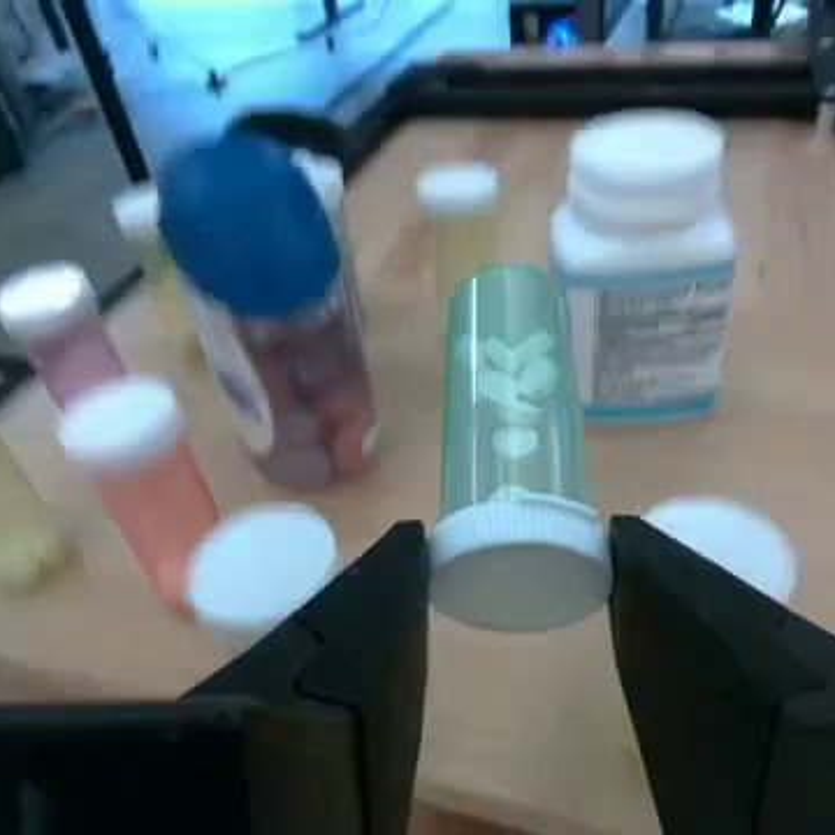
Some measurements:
which direction does the pink bottle at pixel 47,309 need to be dragged to reach the white bottle at pixel 639,223, right or left?
[a] left
[b] right
[b]
what move in the camera's directions, left/right, up/down and forward/back, gets the pink bottle at pixel 47,309 to where the big blue bottle at pixel 247,233 is?
[a] right: 6 centimetres, then up: 1 centimetre, then back: 3 centimetres
[b] left: 6 centimetres, then up: 1 centimetre, then back: 3 centimetres
[a]
